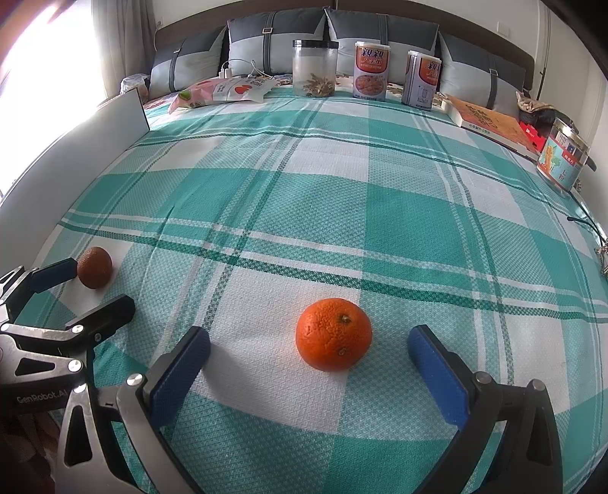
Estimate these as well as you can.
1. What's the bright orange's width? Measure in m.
0.032
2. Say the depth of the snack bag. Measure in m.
0.330
